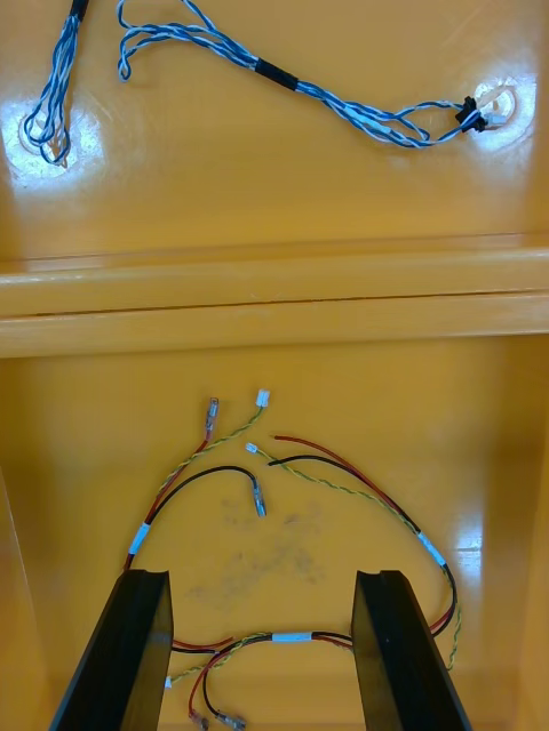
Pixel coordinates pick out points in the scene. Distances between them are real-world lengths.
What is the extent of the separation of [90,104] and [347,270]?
0.14 meters

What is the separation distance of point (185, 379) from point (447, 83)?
18.3 centimetres

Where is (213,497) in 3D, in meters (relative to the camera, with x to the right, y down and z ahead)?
(-0.029, 0.074, 0.252)

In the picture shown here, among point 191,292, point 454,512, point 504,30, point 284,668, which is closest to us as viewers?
point 191,292

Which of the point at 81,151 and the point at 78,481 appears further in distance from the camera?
the point at 78,481

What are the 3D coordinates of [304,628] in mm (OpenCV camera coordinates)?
(24, 162, 274)

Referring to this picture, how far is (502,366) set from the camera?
0.751 ft

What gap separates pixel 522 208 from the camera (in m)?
0.21

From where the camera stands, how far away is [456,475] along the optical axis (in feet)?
0.81

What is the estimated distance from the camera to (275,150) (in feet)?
0.67

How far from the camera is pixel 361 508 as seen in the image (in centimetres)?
25.2

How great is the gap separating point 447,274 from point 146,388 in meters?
0.15

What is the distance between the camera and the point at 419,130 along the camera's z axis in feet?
0.65

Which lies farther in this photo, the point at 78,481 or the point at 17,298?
the point at 78,481

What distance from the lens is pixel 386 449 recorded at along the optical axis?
0.24 metres

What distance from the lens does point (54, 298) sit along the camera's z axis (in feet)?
0.53

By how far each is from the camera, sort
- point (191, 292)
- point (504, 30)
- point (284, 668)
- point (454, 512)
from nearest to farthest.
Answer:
point (191, 292), point (504, 30), point (454, 512), point (284, 668)

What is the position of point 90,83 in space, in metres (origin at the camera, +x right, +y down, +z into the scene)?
(-0.077, -0.126, 0.199)

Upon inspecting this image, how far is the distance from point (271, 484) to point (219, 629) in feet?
0.35

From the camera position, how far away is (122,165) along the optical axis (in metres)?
0.21

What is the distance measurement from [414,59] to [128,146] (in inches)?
5.20

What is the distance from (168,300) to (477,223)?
5.91 inches

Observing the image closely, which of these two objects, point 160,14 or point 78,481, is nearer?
point 160,14
